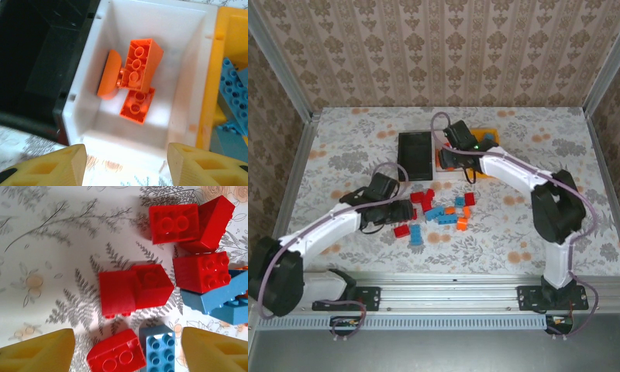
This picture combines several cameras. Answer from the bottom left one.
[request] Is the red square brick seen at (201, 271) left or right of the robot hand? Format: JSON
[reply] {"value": "right"}
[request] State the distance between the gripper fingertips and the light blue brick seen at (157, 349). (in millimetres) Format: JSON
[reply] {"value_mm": 63}
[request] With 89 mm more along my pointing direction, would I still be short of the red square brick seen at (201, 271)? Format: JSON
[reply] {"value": false}
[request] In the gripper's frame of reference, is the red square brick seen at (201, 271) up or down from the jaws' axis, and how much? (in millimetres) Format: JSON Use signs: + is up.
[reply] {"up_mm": 22}
